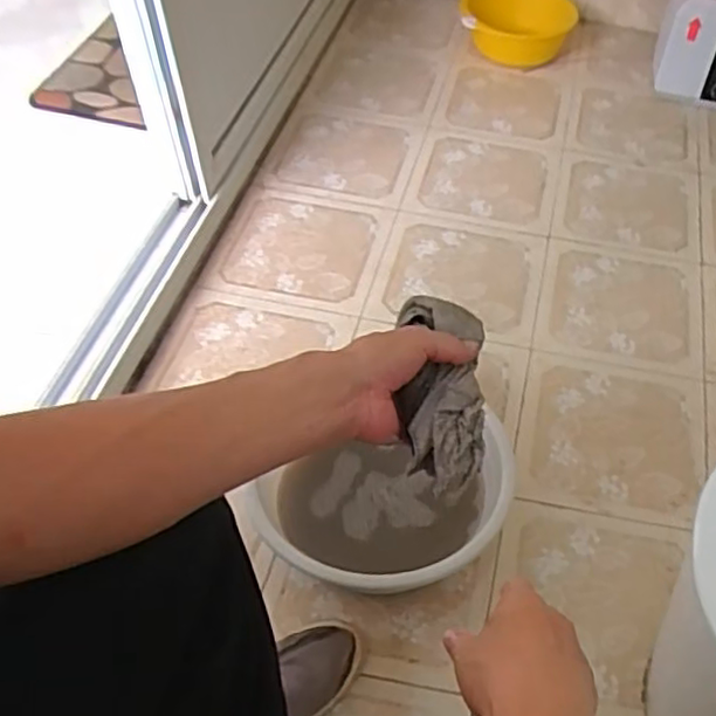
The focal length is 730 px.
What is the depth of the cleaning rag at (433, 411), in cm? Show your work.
Endpoints: (439, 298), (439, 498)
Physical size ~ 15.5 cm
Size in pixels = 498 - 298 = 200 px
Distance from the camera = focal length * physical size / size in pixels = 730 * 15.5 / 200 = 56.6 cm
